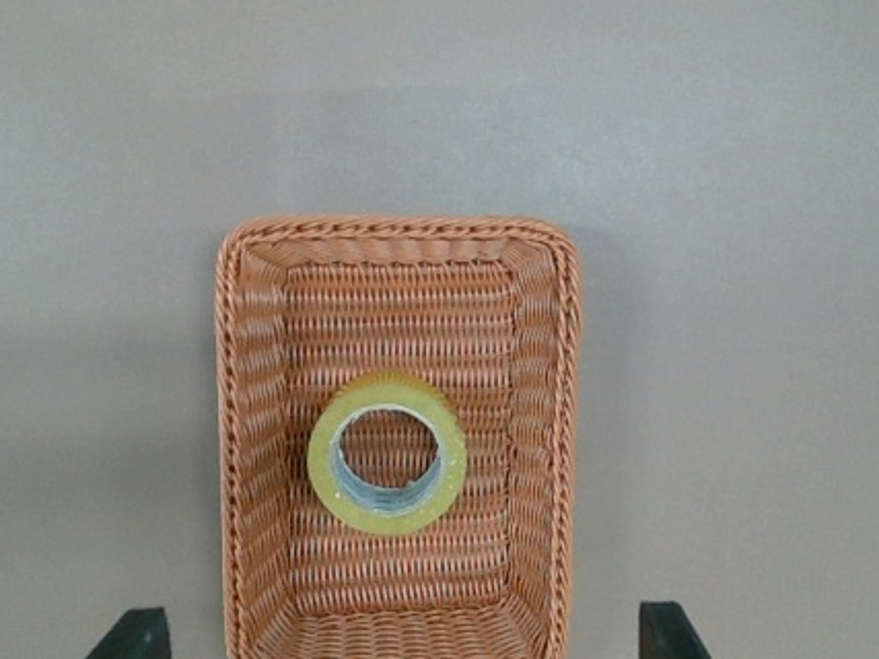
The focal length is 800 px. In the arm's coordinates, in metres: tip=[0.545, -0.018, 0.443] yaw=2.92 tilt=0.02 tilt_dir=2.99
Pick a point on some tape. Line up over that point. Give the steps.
Tape: pixel (363, 505)
Going straight down, the gripper lands at: (426, 341)
Gap right in the picture ≈ -0.048 m
Gap up in the picture ≈ -0.115 m
Picture right, in the arm's axes = (cos(yaw), sin(yaw)) = (cos(2.92), sin(2.92)) = (-0.976, 0.220)
Picture up, in the arm's axes = (-sin(yaw), cos(yaw)) = (-0.220, -0.976)
Move = gap right * picture right + gap up * picture up = -0.048 * (-0.976, 0.220) + (-0.115) * (-0.220, -0.976) = (0.072, 0.102) m
Goal = tip + move = (0.545, -0.018) + (0.072, 0.102) = (0.617, 0.084) m
Distance to move = sqrt(0.072^2 + 0.102^2) = 0.125 m
Lined up to begin with (within 0.02 m)? 0.125 >= 0.02, so no
